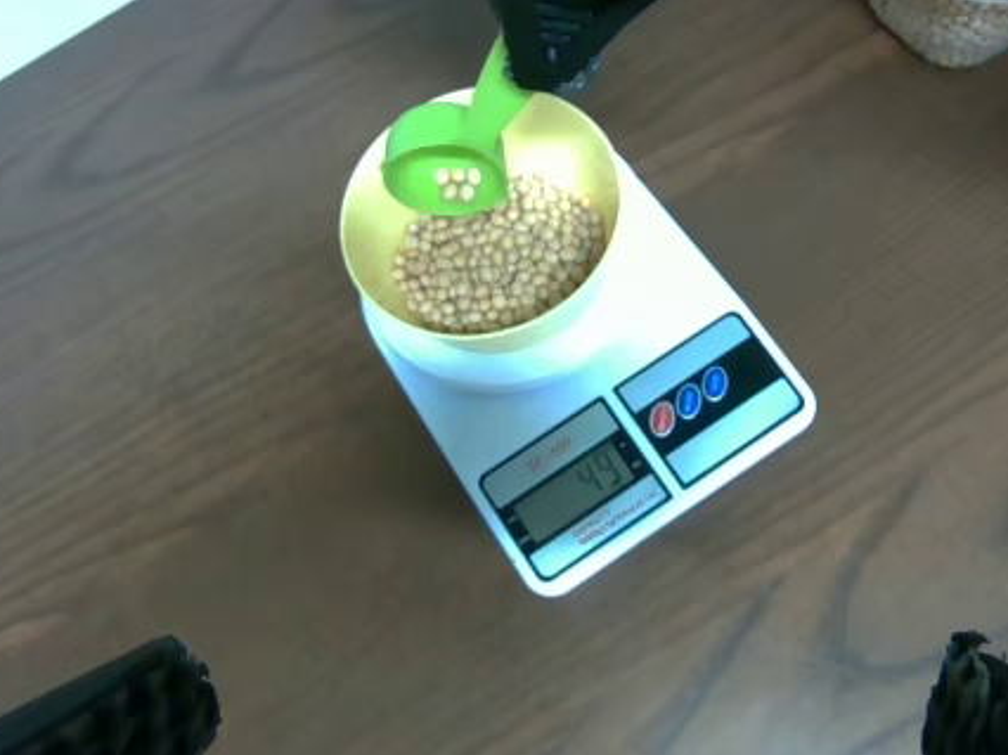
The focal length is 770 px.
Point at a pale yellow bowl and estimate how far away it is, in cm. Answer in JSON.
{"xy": [557, 140], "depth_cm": 34.0}
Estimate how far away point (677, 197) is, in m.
0.399
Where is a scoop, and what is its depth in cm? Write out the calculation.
Position in the image: (446, 136)
Edge pixels: (434, 102), (505, 193)
Size in pixels = sqrt((505 - 434)^2 + (193 - 102)^2) = 115 px
Actual size ≈ 3.9 cm
Distance = focal length * actual size / size in pixels = 770 * 3.9 / 115 = 26.1 cm
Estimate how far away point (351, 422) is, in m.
0.379
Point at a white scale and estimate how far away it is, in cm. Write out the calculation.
Position in the image: (595, 448)
Edge pixels: (448, 460), (726, 280)
Size in pixels = sqrt((726 - 448)^2 + (460 - 280)^2) = 331 px
Actual size ≈ 15.1 cm
Distance = focal length * actual size / size in pixels = 770 * 15.1 / 331 = 35.1 cm
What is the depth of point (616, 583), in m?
0.339
